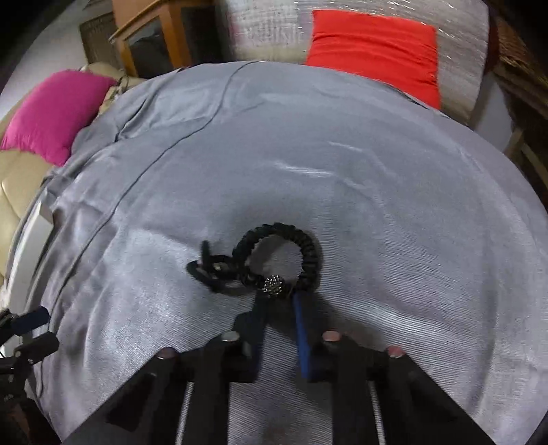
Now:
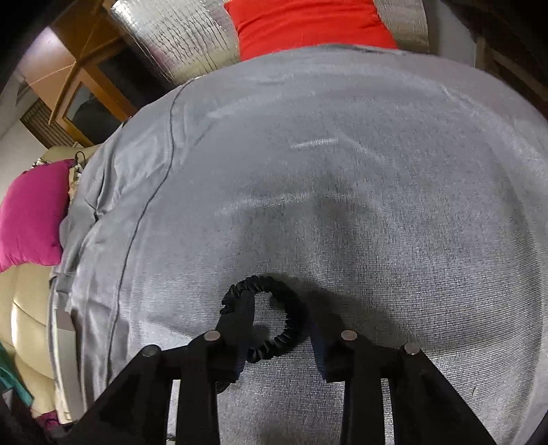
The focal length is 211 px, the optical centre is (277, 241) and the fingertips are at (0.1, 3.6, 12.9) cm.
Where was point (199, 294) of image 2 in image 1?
[208, 215]
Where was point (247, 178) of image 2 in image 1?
[281, 149]
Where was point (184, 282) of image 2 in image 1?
[196, 203]
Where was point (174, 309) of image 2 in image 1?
[177, 222]
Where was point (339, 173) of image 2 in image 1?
[357, 171]
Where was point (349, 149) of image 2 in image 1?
[370, 159]
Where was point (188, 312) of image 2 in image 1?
[190, 227]
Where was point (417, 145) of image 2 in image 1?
[424, 177]
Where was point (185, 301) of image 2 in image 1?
[191, 218]
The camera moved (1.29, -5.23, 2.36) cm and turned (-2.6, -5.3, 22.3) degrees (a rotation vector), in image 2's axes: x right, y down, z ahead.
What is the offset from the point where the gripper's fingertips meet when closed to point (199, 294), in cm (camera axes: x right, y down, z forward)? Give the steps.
Same point in image 1: (208, 215)
Lens distortion: small
Corrected for the turn = (208, 215) rotated by (2.6, 5.3, -22.3) degrees = (222, 230)
Parallax in y = 230 - 294 = -64 px
Pixels from centre = 230 - 241 = -11 px
Depth = (focal length · move down - pixels from centre · move ahead) / parallax = (211 · (-5.23) - (-11) · 2.36) / (-64) = (-1103.53 - (-25.96)) / (-64) = -1077.57 / (-64) = 16.8 cm
Right of the camera ≈ -6.6 cm
Down from the camera ≈ 4.6 cm
From the fingertips = (right, down, depth) - fingertips = (-6.6, 4.6, 16.8) - (0.1, 3.6, 12.9) = (-6.7, 1.0, 3.9) cm
Between the fingers? no
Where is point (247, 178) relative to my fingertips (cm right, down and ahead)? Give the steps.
Same point in image 1: (281, 149)
Lens distortion: too large to triangulate
Estimated depth ≈ 19.6 cm
Right of the camera ≈ -2.9 cm
Down from the camera ≈ -6.0 cm
From the fingertips = (right, down, depth) - fingertips = (-2.9, -6.0, 19.6) - (0.1, 3.6, 12.9) = (-3.0, -9.6, 6.7) cm
Between the fingers? no
